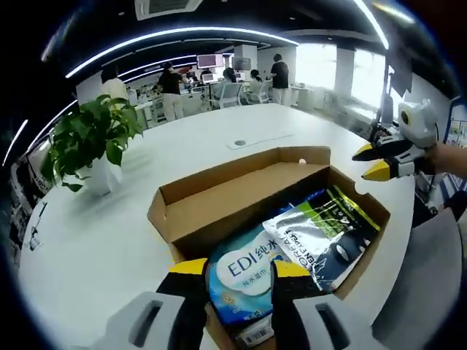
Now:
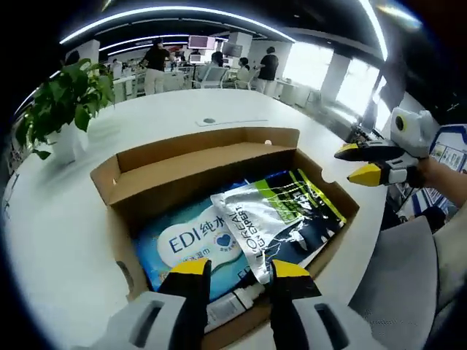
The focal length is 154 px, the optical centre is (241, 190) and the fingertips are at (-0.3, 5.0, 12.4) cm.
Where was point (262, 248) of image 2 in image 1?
[311, 264]
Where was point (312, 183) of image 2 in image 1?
[348, 197]
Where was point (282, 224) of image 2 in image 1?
[326, 240]
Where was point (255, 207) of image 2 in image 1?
[302, 228]
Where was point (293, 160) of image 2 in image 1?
[328, 177]
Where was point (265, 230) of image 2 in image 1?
[313, 248]
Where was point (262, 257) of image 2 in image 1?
[312, 271]
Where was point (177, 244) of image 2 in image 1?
[236, 268]
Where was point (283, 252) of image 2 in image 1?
[329, 265]
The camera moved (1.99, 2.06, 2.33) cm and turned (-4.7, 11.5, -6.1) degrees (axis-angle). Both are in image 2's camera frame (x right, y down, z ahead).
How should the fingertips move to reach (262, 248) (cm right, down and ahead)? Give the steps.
Match in image 1: (311, 264)
Lens distortion: too large to triangulate
Depth by eye ~ 14.4 cm
Right of the camera ~ 2.1 cm
Down from the camera ~ 5.7 cm
From the fingertips = (right, down, depth) - fingertips = (2.1, 5.7, 14.4) - (-0.3, 5.0, 12.4) = (2.4, 0.7, 2.0) cm
Would the fingertips close on that exact spot? no
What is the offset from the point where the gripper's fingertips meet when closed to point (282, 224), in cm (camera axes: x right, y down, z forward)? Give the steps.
Match in image 1: (326, 240)
Lens distortion: too large to triangulate
Depth by eye ~ 16.8 cm
Right of the camera ~ 4.6 cm
Down from the camera ~ 3.9 cm
From the fingertips = (right, down, depth) - fingertips = (4.6, 3.9, 16.8) - (-0.3, 5.0, 12.4) = (4.9, -1.1, 4.4) cm
Would the fingertips close on that exact spot? no
